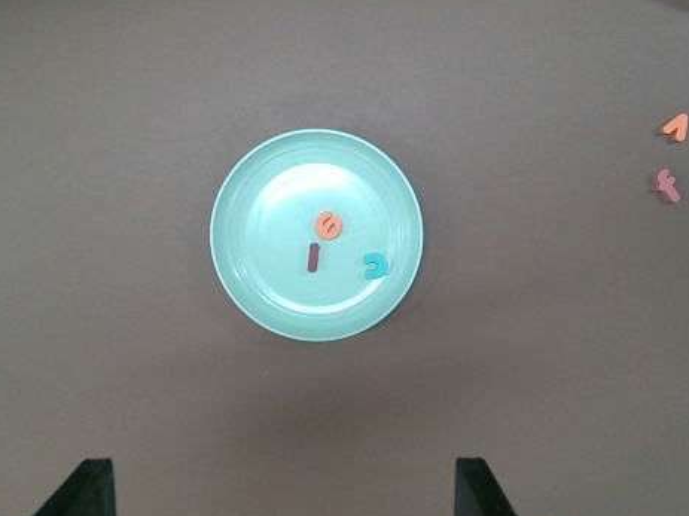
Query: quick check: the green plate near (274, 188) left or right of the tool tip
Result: Left.
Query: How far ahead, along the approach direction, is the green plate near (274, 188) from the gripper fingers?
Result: Roughly 15.5 in ahead of the tips.
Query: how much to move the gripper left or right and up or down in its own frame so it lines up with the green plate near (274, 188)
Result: You'd move 1.4 in left and 3.5 in up.
